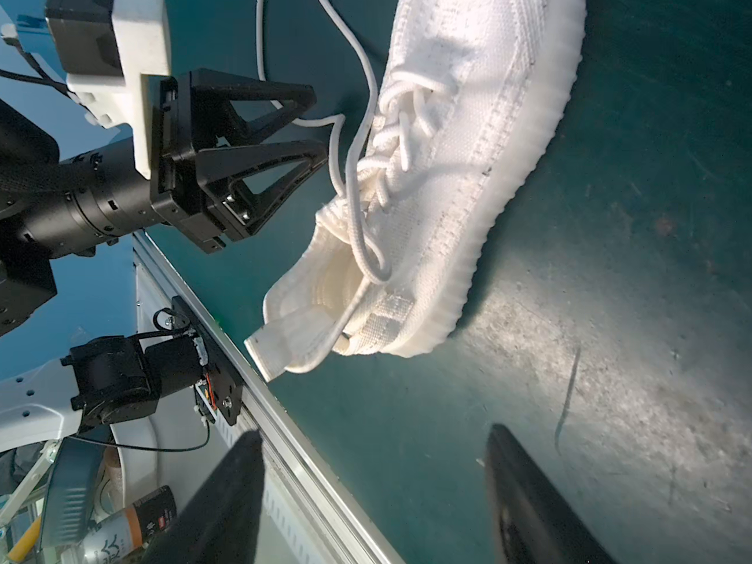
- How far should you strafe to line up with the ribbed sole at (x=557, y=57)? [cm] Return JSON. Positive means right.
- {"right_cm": 8.1}
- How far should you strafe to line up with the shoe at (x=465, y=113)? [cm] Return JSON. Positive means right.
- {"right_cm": 4.6}
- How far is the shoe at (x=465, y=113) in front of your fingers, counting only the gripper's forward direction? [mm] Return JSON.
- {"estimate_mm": 117}
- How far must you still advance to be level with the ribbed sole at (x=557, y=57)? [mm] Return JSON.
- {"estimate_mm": 112}
